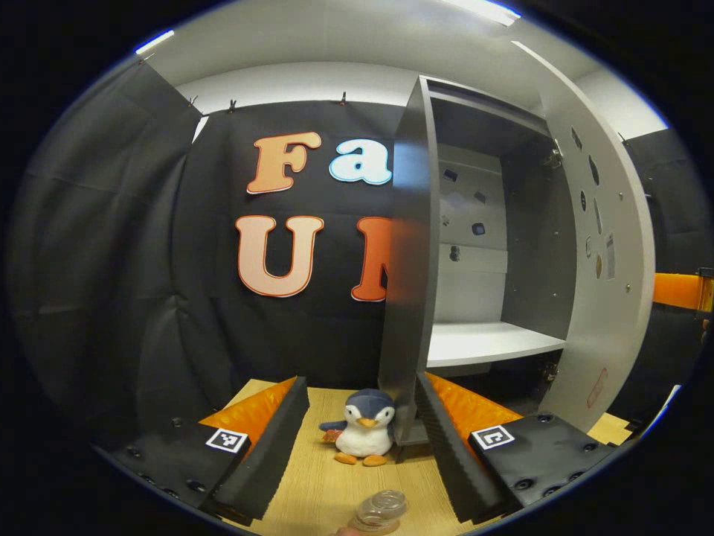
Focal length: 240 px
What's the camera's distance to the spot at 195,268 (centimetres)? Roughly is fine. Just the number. 73
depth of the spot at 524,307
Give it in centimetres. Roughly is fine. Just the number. 52
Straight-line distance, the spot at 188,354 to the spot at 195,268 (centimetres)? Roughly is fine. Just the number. 38
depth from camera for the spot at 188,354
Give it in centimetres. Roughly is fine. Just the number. 68
